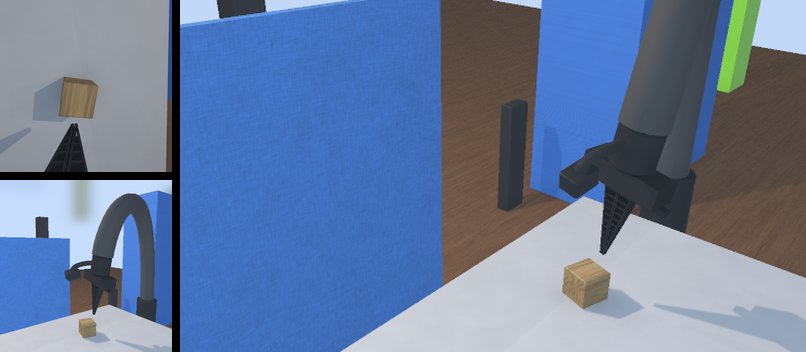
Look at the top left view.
From the camera's viewpoint, the closer of point [144, 40] and the cube at [78, 98] is the cube at [78, 98].
Of the two, point [9, 40] and point [155, 132], the one nearest the camera is point [9, 40].
The actual distance between point [131, 10] and the cube at [78, 98] is close to 14.3 cm.
Comparing point [100, 170] and point [38, 85], the smaller distance from the camera belongs to point [38, 85].
The estimated depth of point [131, 10] from the camera is 17.5 cm.
Point [63, 37] lies at roughly 16.9 cm from the camera.
